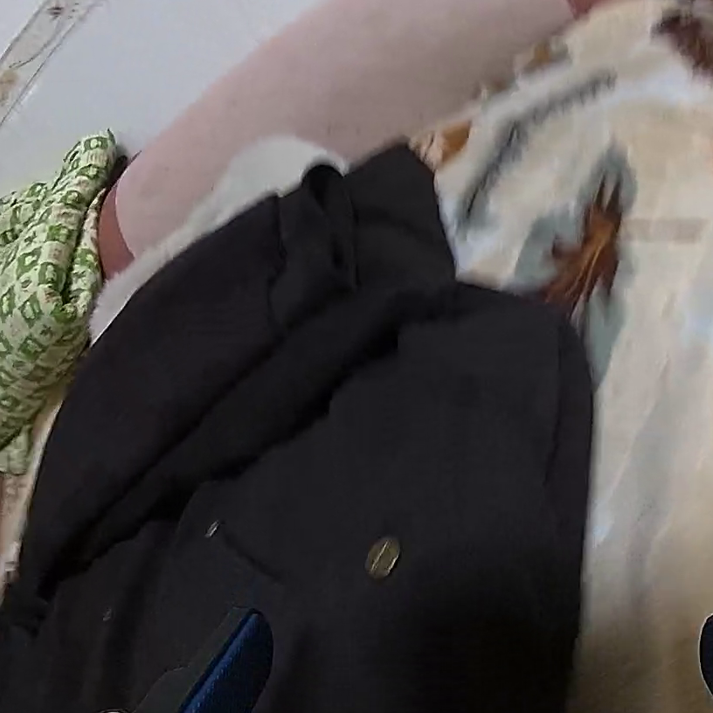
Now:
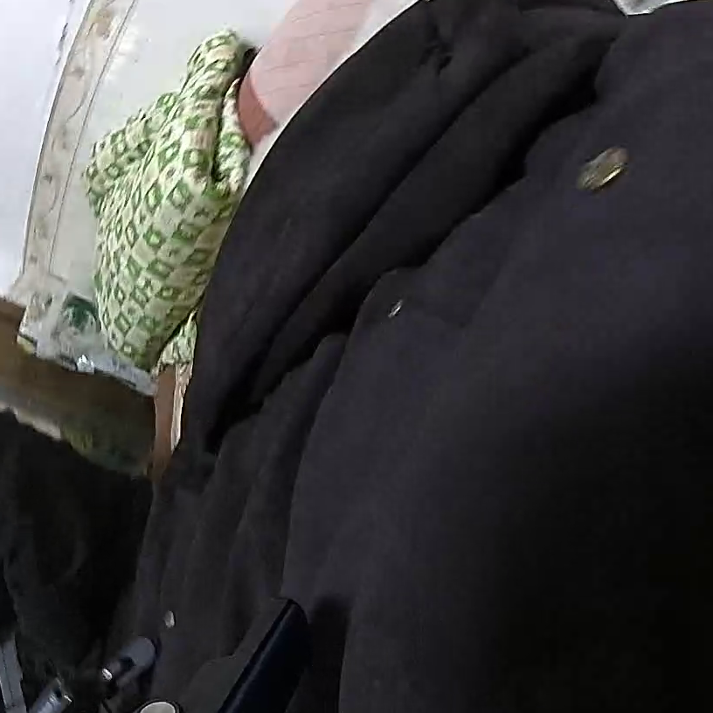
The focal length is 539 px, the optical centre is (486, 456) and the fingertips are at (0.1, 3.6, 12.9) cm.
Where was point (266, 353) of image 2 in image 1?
[99, 521]
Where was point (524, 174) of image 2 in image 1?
[329, 414]
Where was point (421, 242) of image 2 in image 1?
[235, 460]
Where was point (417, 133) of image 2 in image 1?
[242, 355]
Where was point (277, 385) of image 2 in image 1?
[105, 552]
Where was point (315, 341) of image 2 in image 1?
[142, 523]
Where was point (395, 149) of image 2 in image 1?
[217, 371]
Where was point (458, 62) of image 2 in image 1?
[289, 279]
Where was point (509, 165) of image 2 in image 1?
[316, 405]
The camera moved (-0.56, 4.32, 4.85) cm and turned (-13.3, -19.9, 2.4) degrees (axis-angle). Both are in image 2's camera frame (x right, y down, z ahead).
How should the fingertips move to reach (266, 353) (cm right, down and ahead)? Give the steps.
Same point in image 1: (99, 521)
Lens distortion: too large to triangulate
Estimated depth ≈ 32.4 cm
Right of the camera ≈ -14.2 cm
Down from the camera ≈ -6.7 cm
Offset = (right, down, depth) − fingertips = (-14.2, -6.7, 32.4) − (0.1, 3.6, 12.9) = (-14.3, -10.3, 19.5) cm
Would the fingertips close on that exact spot? no
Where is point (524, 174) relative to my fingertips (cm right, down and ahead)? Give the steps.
Same point in image 1: (329, 414)
Lens distortion: too large to triangulate
Estimated depth ≈ 19.9 cm
Right of the camera ≈ 1.6 cm
Down from the camera ≈ -11.6 cm
Offset = (right, down, depth) − fingertips = (1.6, -11.6, 19.9) − (0.1, 3.6, 12.9) = (1.5, -15.2, 7.0) cm
Would the fingertips close on that exact spot? no
